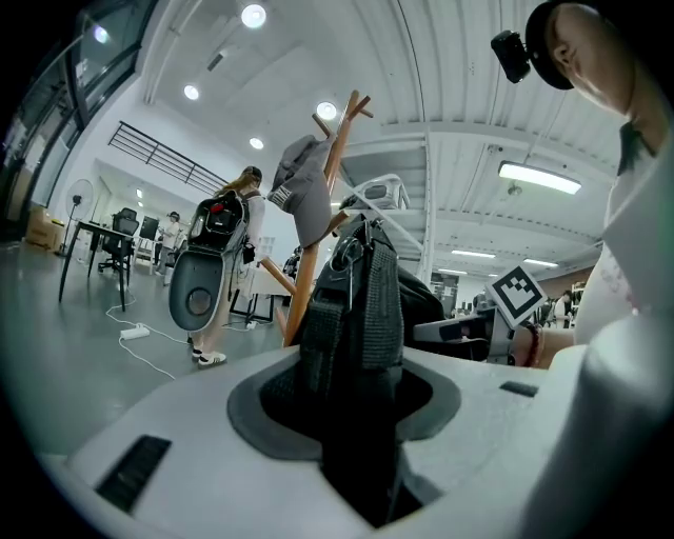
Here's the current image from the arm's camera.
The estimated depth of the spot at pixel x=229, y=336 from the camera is 1.38 m.
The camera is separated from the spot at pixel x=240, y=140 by 3.91 m.
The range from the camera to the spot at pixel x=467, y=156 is 1.44 m.
